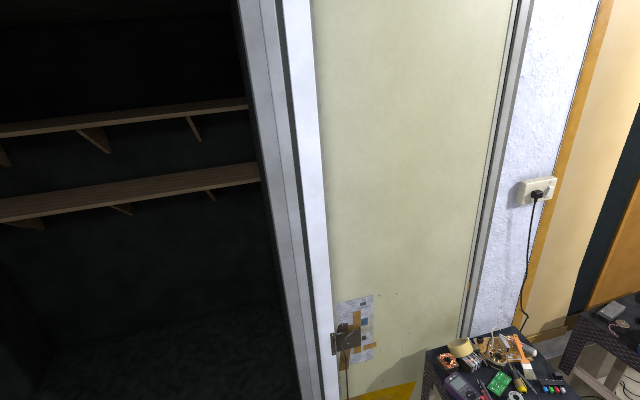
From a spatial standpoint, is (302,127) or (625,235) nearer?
(302,127)

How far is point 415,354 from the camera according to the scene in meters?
1.333

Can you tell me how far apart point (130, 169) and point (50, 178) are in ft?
1.364

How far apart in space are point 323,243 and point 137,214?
1.576 meters

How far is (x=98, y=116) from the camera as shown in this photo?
162.1cm

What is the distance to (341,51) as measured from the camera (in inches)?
29.93

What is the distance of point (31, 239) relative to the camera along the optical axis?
1919 mm

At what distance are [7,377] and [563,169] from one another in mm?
2955

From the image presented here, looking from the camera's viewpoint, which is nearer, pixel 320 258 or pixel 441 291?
pixel 320 258

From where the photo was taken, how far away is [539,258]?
4.129 feet

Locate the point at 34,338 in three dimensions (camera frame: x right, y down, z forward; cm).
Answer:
(-186.6, 90.5, 208.5)

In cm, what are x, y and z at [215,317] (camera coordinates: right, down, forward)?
(-79.9, 89.9, 244.1)

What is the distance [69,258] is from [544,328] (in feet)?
8.847

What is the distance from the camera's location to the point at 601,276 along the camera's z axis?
1.405m

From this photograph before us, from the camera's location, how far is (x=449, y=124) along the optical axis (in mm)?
914

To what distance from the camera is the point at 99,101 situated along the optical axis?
1.707 meters

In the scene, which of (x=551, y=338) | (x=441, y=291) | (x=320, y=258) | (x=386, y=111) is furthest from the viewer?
(x=551, y=338)

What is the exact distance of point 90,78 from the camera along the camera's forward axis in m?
1.655

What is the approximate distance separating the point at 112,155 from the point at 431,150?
5.801 ft

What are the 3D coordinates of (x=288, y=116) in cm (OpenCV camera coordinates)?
(-7.6, -20.2, 77.0)

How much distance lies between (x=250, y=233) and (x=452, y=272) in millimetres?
1463

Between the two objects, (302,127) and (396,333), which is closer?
(302,127)

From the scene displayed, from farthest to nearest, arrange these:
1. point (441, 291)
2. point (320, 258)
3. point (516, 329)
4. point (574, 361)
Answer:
point (574, 361)
point (516, 329)
point (441, 291)
point (320, 258)
